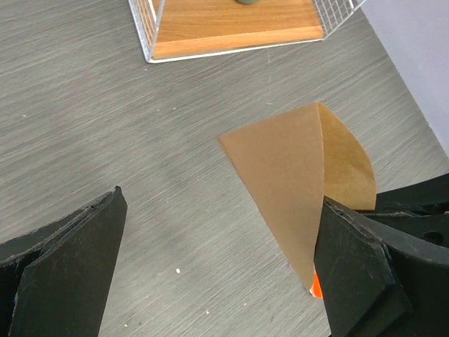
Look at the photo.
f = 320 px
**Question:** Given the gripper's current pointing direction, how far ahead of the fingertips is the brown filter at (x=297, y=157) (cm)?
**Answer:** 0.5 centimetres

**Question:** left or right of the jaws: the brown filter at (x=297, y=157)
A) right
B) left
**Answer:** A) right

